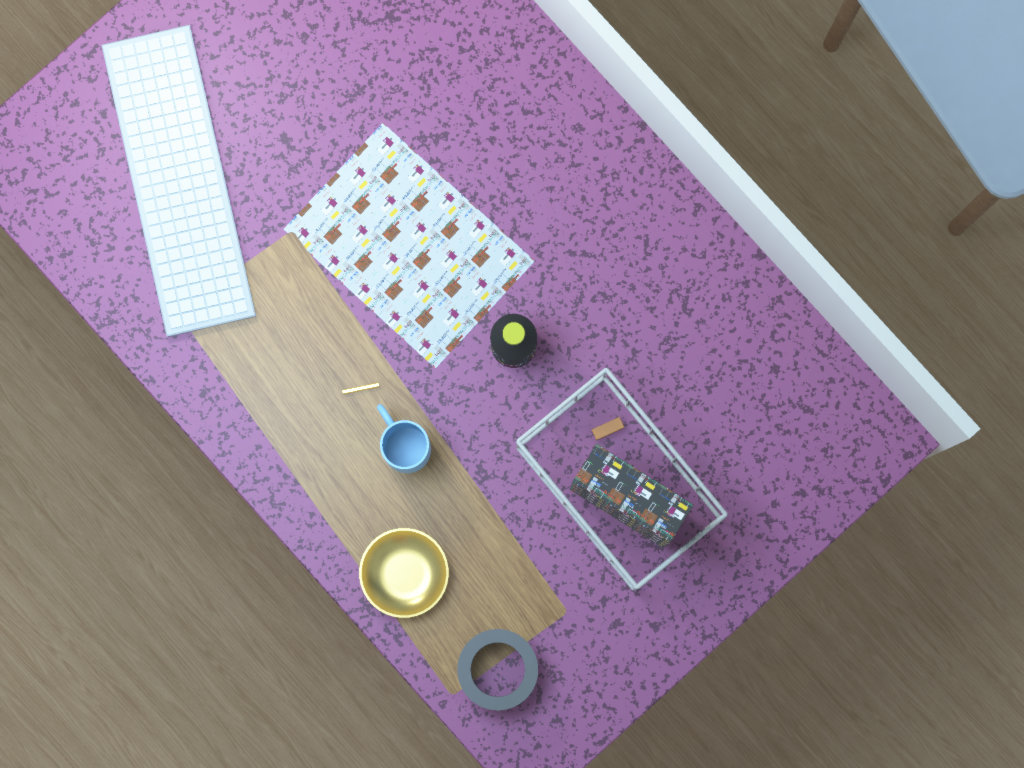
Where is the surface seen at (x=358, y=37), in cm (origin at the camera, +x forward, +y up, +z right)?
(407.9, 50.1, -22.2)

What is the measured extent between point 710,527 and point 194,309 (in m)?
0.799

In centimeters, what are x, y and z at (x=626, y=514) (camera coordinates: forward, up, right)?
(380.8, -17.6, 15.4)

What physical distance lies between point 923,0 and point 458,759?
4.802ft

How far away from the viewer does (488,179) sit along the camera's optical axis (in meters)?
4.060

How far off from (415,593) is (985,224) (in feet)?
4.466

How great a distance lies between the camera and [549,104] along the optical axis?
407.0cm

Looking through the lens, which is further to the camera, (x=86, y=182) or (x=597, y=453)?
(x=86, y=182)

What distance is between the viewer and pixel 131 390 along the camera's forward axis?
15.672ft

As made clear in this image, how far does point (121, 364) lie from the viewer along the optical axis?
4.781m

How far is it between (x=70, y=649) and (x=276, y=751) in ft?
1.268

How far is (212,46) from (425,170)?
35.8cm

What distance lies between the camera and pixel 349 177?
159.84 inches

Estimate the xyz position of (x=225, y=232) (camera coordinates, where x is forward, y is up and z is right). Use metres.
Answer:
(4.035, 0.217, -0.410)

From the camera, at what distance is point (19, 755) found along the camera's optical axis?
15.486ft

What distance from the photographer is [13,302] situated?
15.718 feet

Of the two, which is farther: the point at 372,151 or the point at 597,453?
the point at 372,151

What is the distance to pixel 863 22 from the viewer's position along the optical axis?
4834 mm

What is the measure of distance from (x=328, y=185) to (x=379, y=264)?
13.6 cm

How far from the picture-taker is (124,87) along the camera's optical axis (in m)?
4.055
